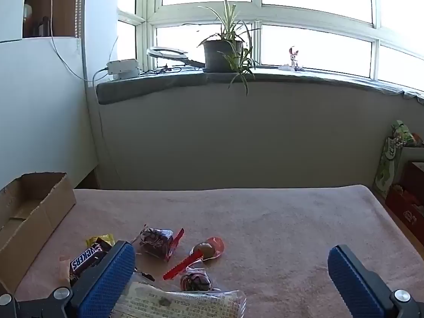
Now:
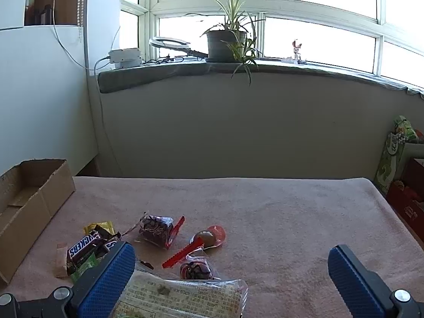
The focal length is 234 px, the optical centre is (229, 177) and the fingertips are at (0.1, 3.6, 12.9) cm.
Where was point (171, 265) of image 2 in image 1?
[172, 277]
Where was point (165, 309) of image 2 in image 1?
out of view
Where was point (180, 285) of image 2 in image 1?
[181, 297]
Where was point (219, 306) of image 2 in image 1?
[218, 316]
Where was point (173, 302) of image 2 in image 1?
[174, 313]
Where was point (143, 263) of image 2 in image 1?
[144, 275]
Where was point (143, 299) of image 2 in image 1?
[145, 310]
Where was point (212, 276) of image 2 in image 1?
[211, 287]
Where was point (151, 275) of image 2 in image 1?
[152, 287]
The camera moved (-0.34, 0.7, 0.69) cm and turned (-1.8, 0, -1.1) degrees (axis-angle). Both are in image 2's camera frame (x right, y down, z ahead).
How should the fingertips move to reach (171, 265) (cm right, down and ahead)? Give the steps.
In image 1: (172, 277)
Lens distortion: too large to triangulate
Depth ≈ 24.1 cm
Right of the camera ≈ -6.4 cm
Down from the camera ≈ 9.8 cm
Offset = (right, down, depth) - fingertips = (-6.4, 9.8, 24.1) - (0.1, 3.6, 12.9) = (-6.5, 6.2, 11.2) cm
Between the fingers? no
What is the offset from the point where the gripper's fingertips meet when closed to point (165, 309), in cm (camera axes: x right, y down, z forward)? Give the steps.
In image 1: out of view, so can't triangulate
Depth ≈ 15.6 cm
Right of the camera ≈ -4.9 cm
Down from the camera ≈ 10.3 cm
Offset = (right, down, depth) - fingertips = (-4.9, 10.3, 15.6) - (0.1, 3.6, 12.9) = (-5.0, 6.7, 2.7) cm
Between the fingers? no
